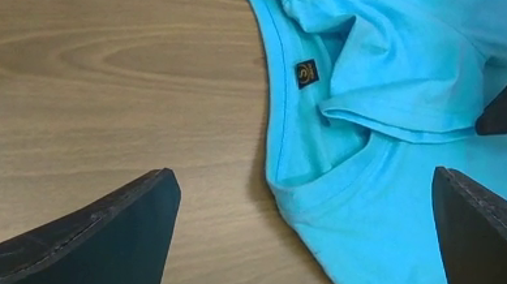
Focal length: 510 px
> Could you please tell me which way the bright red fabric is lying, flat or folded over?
The fabric is blue, not red; it's partly folded over.
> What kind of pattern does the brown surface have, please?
A wood-grain pattern.
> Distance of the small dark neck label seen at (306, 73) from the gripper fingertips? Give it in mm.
211 mm
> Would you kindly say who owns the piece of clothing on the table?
Sorry, the photo can't show who owns it.
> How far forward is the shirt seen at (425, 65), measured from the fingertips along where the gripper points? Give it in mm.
221 mm
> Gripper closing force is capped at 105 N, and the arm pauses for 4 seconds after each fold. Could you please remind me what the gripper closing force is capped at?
105 N.
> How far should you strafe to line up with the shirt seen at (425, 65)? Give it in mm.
Right: 90 mm
